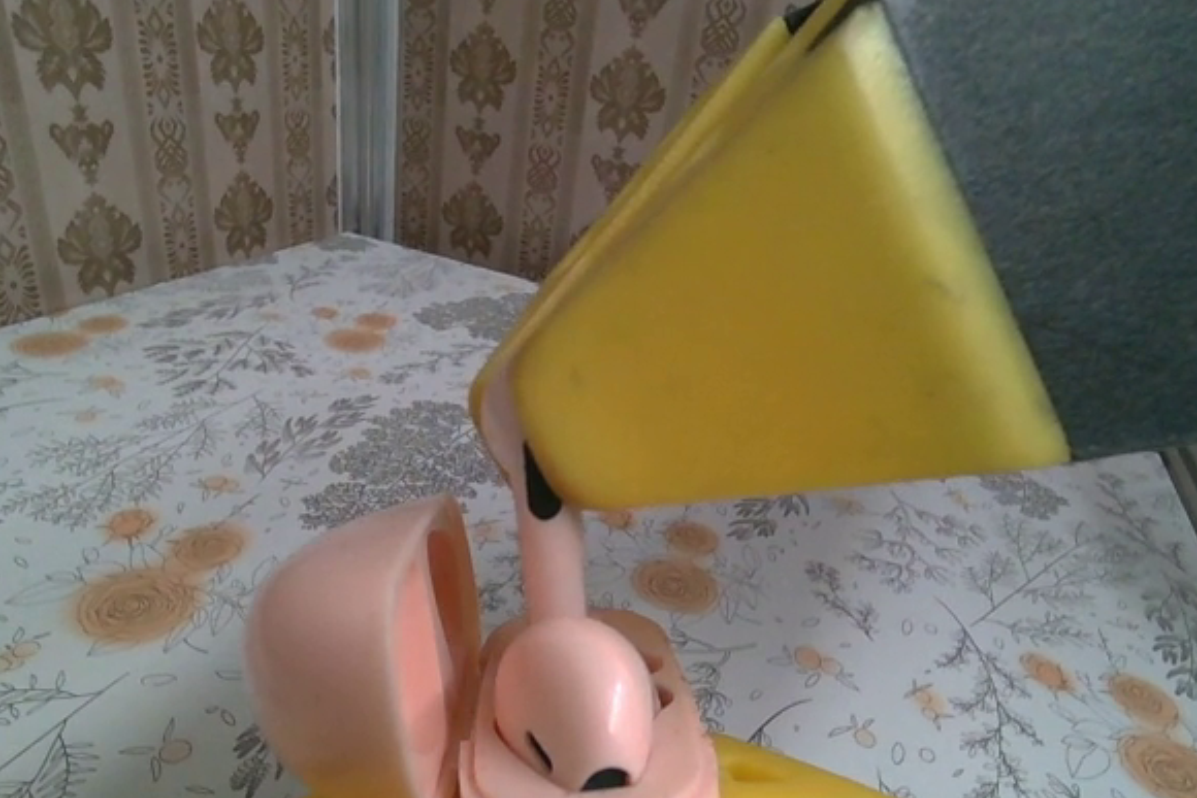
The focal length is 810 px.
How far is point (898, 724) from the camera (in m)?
0.305
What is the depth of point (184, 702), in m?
0.270
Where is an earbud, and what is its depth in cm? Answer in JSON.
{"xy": [574, 689], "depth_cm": 5.9}
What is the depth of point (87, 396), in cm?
43.7
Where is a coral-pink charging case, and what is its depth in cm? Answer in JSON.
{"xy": [364, 632], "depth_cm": 5.5}
